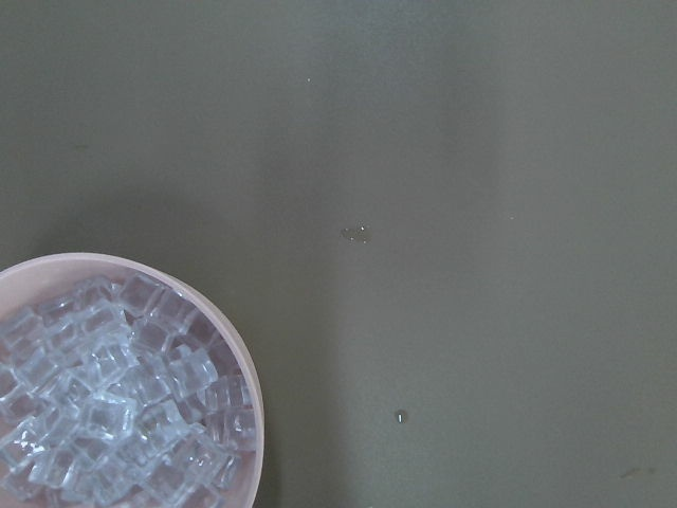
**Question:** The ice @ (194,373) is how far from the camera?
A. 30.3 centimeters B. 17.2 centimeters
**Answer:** A

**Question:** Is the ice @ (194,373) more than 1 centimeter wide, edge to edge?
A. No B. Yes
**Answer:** B

